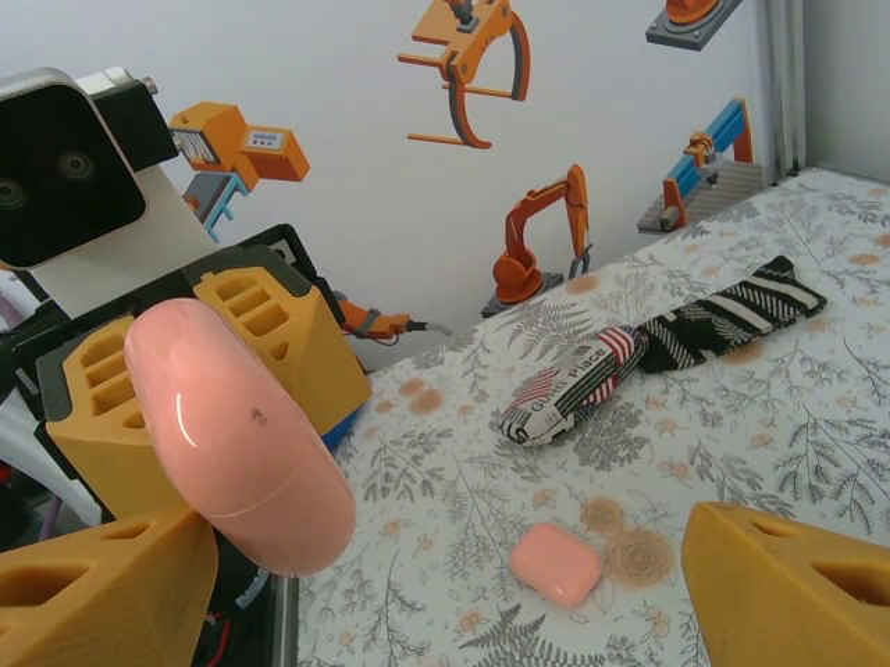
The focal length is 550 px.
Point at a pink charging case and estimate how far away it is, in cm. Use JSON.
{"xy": [242, 452], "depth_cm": 8.1}
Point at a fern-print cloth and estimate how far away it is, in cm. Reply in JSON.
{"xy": [776, 427], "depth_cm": 40.6}
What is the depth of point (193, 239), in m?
0.188
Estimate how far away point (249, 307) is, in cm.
14.9
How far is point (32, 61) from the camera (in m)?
0.532
